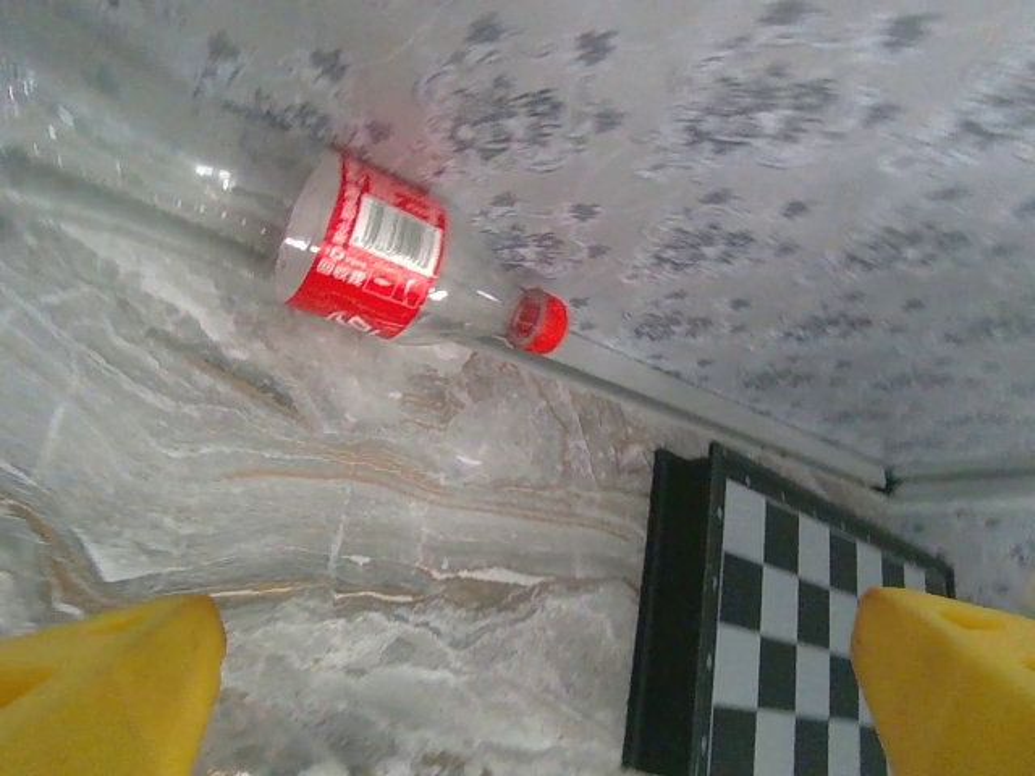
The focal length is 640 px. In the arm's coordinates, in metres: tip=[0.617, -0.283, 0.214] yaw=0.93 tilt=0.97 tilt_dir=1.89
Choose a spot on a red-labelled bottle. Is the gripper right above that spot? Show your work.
Red-labelled bottle: pixel (364, 249)
Going straight down, the gripper lands at: (207, 598)
Error right in the image ≈ 0.021 m
Error up in the image ≈ 0.121 m
Image right, in the arm's axes = (cos(yaw), sin(yaw)) = (cos(0.93), sin(0.93)) = (0.598, 0.802)
Image up, in the arm's axes = (-sin(yaw), cos(yaw)) = (-0.802, 0.598)
Move = error right · image right + error up · image up = 0.021 · (0.598, 0.802) + 0.121 · (-0.802, 0.598) = (-0.084, 0.089) m
Goal = tip + move = (0.617, -0.283) + (-0.084, 0.089) = (0.533, -0.194) m
Distance to move = √((-0.084)² + 0.089²) = 0.122 m
Lined up (within 0.02 m)? 0.122 ≥ 0.02, so no
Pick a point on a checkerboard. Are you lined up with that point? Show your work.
Checkerboard: pixel (793, 632)
Going straight down, the gripper lands at: (207, 598)
Error right in the image ≈ 0.323 m
Error up in the image ≈ -0.022 m
Image right, in the arm's axes = (cos(yaw), sin(yaw)) = (cos(0.93), sin(0.93)) = (0.598, 0.802)
Image up, in the arm's axes = (-sin(yaw), cos(yaw)) = (-0.802, 0.598)
Move = error right · image right + error up · image up = 0.323 · (0.598, 0.802) + (-0.022) · (-0.802, 0.598) = (0.211, 0.246) m
Goal = tip + move = (0.617, -0.283) + (0.211, 0.246) = (0.828, -0.037) m
Distance to move = √(0.211² + 0.246²) = 0.324 m
Lined up (within 0.02 m)? 0.324 ≥ 0.02, so no
